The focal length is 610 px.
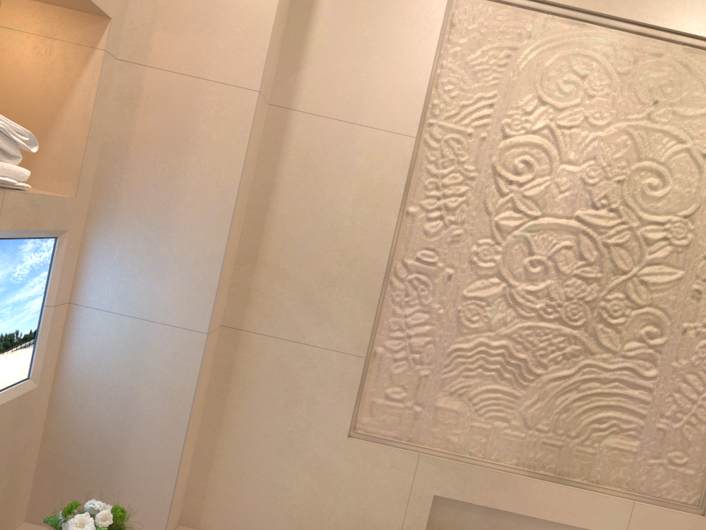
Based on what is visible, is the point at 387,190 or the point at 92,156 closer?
the point at 92,156

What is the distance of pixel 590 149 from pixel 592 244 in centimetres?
27

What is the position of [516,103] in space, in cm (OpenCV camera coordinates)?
(47, -46, 174)

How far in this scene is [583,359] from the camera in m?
1.78

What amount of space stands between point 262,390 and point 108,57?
0.97 metres

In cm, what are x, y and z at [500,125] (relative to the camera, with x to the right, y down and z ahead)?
(42, -40, 174)

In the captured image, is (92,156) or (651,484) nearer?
(92,156)

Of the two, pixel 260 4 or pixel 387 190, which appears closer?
pixel 260 4

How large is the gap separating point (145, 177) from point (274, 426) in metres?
0.78

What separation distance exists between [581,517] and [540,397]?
14.3 inches

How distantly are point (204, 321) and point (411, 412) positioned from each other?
0.66 metres

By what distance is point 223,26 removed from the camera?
1554mm

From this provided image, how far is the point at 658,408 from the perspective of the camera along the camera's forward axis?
1.78m

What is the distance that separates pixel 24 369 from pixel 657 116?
1.81 metres

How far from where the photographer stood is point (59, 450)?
162 centimetres

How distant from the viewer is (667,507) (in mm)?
1788

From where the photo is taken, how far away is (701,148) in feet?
5.72

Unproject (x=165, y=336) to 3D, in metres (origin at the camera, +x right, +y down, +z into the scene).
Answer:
(-0.49, 0.19, 1.60)

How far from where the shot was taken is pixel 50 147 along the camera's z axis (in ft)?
4.91

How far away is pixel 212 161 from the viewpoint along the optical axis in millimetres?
1574

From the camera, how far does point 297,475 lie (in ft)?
5.81
